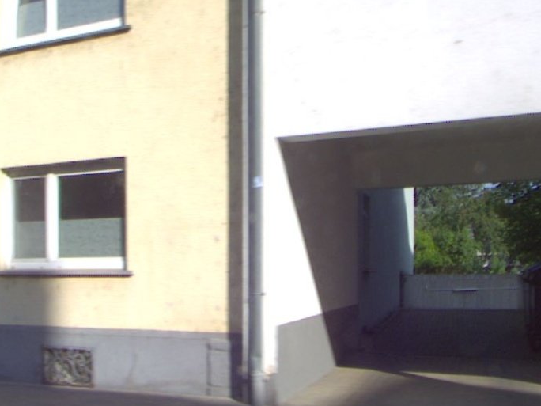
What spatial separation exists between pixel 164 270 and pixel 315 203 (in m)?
2.20

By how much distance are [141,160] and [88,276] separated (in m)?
1.49

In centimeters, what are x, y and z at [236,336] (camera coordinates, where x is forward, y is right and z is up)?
(830, -37, -139)

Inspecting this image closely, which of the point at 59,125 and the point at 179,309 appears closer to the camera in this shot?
the point at 179,309

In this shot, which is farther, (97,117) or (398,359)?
(398,359)

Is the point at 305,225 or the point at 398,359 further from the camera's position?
the point at 398,359

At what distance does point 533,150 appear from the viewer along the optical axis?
1197 centimetres

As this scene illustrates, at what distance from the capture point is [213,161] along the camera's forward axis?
28.1 ft

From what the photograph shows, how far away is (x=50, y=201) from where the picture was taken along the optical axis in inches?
379

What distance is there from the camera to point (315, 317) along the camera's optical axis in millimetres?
9700

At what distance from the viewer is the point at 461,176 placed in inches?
487

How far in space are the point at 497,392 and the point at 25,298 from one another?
5762 millimetres

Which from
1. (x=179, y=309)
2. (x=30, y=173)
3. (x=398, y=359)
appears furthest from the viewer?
(x=398, y=359)

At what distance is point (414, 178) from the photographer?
12656 mm

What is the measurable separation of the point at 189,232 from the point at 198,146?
2.99ft

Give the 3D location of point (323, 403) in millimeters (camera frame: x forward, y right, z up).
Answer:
(8027, 549, -2005)

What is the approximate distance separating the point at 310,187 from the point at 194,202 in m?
1.61

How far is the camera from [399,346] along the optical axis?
14445mm

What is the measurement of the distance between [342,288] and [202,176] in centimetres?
394

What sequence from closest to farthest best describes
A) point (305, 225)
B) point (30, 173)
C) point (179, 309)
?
point (179, 309) < point (305, 225) < point (30, 173)

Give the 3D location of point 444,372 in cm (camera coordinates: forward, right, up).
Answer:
(1074, 236, -223)

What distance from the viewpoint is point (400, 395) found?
8.72m

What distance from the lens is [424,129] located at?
24.8 feet
